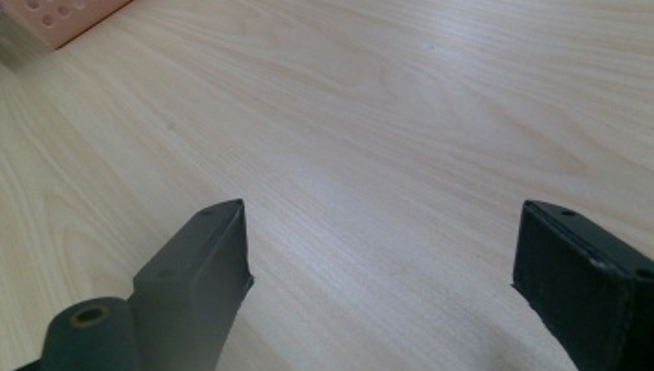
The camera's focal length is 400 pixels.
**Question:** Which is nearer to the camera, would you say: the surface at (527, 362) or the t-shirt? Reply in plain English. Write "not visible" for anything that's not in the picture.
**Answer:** not visible

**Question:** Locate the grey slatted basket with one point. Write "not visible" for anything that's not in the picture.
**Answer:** not visible

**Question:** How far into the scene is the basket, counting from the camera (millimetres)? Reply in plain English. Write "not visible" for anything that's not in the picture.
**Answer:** Roughly 364 millimetres from the viewpoint.

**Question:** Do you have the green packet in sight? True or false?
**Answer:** false

